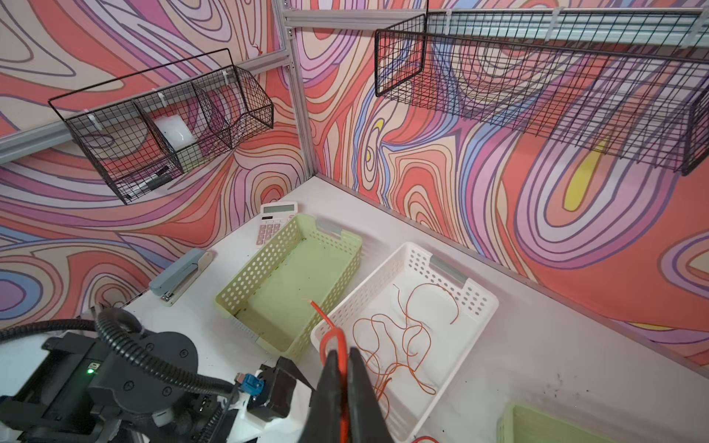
What is the 3D position of the stapler relative to the camera, given as x, y, z in mm with axes x right, y up, z backward?
(-406, -138, -606)
